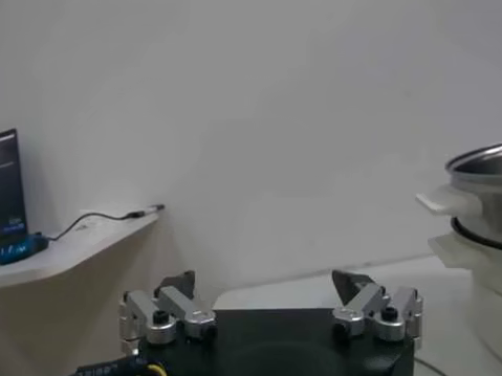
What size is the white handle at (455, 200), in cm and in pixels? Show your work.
Real span ~ 6.2 cm
Edge pixels: (417, 200), (479, 200)
Apparent span = 479 - 417 = 62 px
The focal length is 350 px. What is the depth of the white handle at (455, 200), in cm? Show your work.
Distance from the camera = focal length * real span / apparent span = 350 * 6.2 / 62 = 35.0 cm
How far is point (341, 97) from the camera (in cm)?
66.5
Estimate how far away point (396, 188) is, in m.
0.68
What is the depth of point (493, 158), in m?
0.46
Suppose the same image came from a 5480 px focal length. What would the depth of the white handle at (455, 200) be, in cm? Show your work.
Distance from the camera = focal length * real span / apparent span = 5480 * 6.2 / 62 = 548.0 cm
